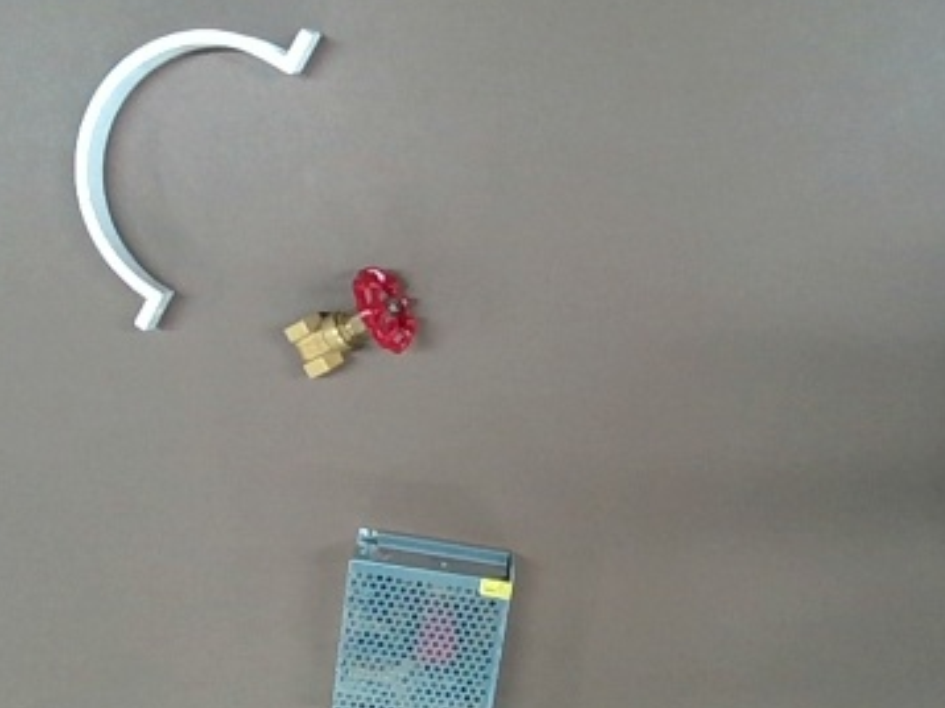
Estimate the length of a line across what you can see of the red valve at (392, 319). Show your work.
Actual size ≈ 4.9 cm
Edge pixels: (365, 270), (408, 346)
Size in pixels = √((408 - 365)² + (346 - 270)²) = 87 px
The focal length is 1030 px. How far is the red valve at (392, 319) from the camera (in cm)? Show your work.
Distance = focal length · actual size / size in pixels = 1030 · 4.9 / 87 = 58.0 cm
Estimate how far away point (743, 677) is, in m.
0.655
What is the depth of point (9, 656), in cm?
68.1
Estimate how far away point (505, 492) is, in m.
0.639
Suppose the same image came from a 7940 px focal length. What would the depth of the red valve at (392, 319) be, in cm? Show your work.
Distance = focal length · actual size / size in pixels = 7940 · 4.9 / 87 = 447.2 cm
